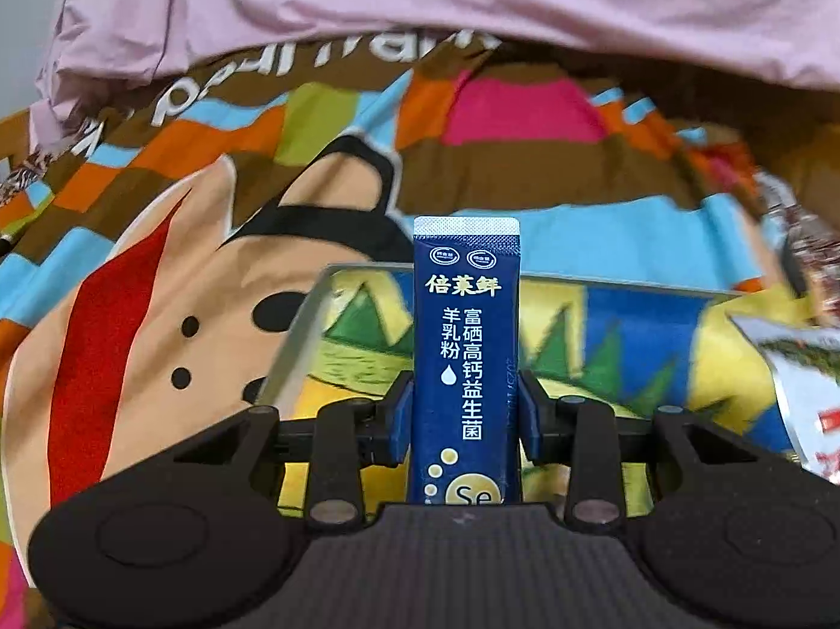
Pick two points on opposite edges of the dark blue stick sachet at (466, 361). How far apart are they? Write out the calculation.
Actual size ≈ 3.1 cm
Edge pixels: (415, 360), (517, 363)
Apparent size = sqrt((517 - 415)^2 + (363 - 360)^2) = 102 px
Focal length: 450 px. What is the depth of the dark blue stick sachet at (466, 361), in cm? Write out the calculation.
Distance from the camera = focal length * actual size / apparent size = 450 * 3.1 / 102 = 13.7 cm
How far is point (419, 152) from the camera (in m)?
0.351
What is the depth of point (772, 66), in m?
0.378
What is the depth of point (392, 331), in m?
0.291
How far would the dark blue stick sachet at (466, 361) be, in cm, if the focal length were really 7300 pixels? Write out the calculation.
Distance from the camera = focal length * actual size / apparent size = 7300 * 3.1 / 102 = 221.9 cm
